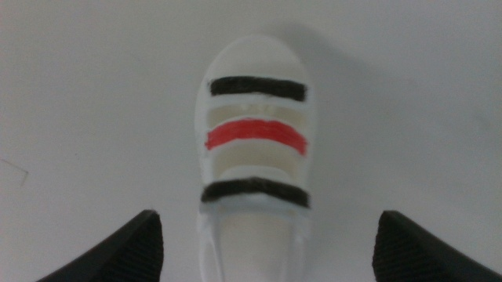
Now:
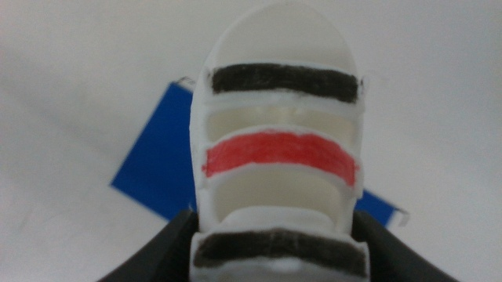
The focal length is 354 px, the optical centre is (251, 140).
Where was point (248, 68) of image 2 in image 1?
moved
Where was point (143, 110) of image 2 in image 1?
out of view
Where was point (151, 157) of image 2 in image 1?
out of view
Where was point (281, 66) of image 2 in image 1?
moved
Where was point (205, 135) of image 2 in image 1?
moved
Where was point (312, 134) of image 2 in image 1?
moved
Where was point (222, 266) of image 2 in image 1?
moved
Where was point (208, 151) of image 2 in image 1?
moved
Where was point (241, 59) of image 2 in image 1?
moved
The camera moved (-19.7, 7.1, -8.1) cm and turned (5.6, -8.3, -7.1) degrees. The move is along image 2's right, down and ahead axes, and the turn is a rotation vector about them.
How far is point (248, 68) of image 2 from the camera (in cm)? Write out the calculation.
Same point in image 1: it moved, so can't triangulate
Estimated depth ≈ 10.9 cm
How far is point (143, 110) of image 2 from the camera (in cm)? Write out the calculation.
Same point in image 1: out of view, so can't triangulate
Estimated depth ≈ 28.7 cm
